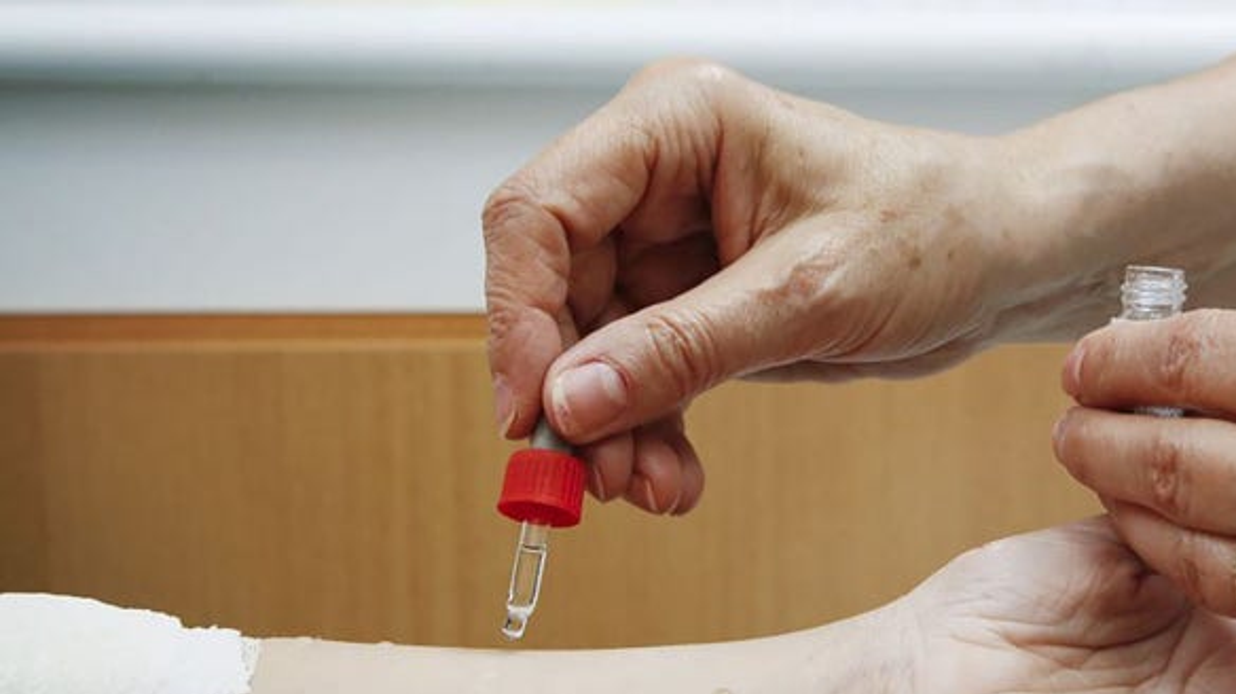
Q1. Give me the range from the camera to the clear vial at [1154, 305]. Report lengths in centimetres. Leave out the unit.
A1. 50.4

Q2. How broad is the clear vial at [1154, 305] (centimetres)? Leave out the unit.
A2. 1.4

